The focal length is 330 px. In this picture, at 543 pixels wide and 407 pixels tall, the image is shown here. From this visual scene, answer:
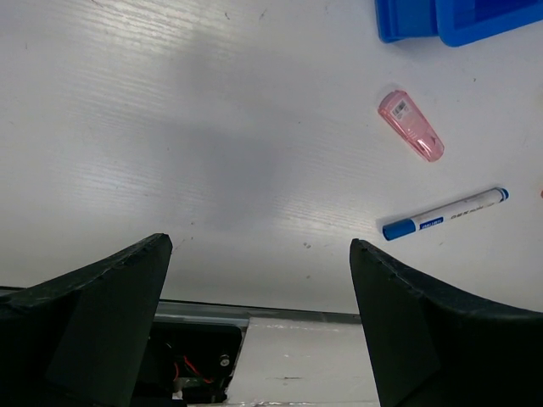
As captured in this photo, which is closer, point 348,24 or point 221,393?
point 348,24

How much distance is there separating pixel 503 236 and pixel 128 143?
429 millimetres

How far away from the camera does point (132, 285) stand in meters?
0.112

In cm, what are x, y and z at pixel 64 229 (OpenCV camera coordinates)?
(-17.8, 2.0, 28.5)

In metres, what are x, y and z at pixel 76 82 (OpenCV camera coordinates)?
(-0.143, -0.091, 0.243)

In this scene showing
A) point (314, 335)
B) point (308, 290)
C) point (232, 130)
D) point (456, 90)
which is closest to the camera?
point (232, 130)

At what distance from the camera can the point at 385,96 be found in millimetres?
297

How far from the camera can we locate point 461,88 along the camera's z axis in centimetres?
30.9

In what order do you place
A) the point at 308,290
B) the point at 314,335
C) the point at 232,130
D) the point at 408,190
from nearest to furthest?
1. the point at 232,130
2. the point at 408,190
3. the point at 308,290
4. the point at 314,335

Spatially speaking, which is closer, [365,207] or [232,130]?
[232,130]

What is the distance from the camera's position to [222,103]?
0.886 feet

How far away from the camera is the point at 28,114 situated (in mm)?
244

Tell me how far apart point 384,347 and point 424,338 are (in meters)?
0.029

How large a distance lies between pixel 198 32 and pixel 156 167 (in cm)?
11.1

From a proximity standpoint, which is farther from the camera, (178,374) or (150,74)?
(178,374)

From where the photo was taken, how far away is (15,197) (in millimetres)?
266

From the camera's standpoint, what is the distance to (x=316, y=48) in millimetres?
268

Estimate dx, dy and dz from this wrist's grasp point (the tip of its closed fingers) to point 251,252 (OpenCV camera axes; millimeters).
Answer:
(-14, 29, 185)

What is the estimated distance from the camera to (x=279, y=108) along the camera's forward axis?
28.2 centimetres

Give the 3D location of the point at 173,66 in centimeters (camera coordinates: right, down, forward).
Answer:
(-7.4, -10.6, 25.2)

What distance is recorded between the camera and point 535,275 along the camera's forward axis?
44.5 cm

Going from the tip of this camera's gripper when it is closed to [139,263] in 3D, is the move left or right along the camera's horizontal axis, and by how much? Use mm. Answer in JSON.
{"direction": "left", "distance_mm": 41}

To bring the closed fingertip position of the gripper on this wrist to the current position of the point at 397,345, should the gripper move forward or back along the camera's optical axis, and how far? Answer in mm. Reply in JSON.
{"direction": "back", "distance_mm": 56}

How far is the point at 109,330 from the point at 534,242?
0.496m

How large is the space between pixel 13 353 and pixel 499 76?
0.393 metres

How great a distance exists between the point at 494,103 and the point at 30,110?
0.405 m

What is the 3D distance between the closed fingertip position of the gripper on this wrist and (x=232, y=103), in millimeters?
161
